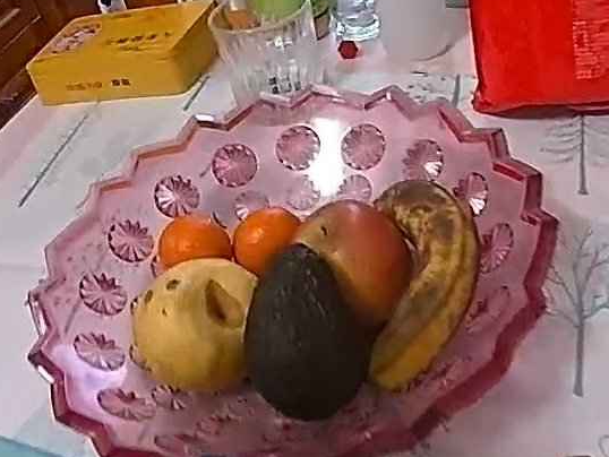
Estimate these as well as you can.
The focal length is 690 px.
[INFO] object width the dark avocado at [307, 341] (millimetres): 56
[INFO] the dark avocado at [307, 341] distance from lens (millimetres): 308
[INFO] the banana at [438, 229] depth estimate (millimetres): 348
